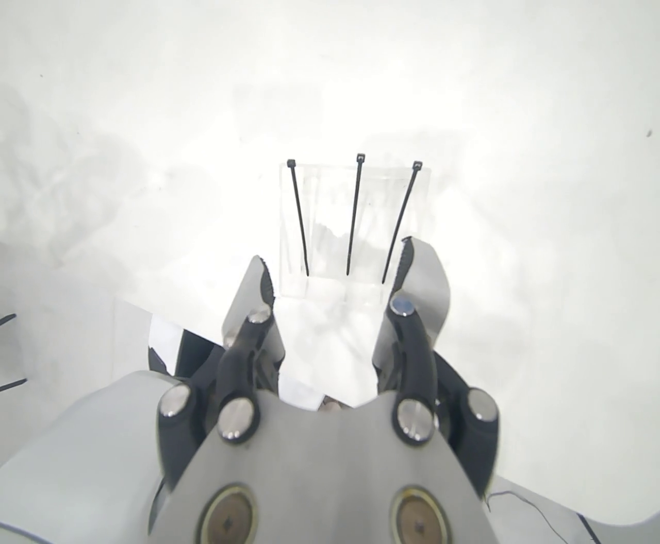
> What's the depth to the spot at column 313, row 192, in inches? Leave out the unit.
7
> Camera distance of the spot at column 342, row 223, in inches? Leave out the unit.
8
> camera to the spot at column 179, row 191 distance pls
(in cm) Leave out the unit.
21
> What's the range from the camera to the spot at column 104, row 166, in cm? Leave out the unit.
22
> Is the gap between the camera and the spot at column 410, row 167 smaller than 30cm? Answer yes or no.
yes
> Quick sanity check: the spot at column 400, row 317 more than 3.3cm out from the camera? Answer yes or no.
yes
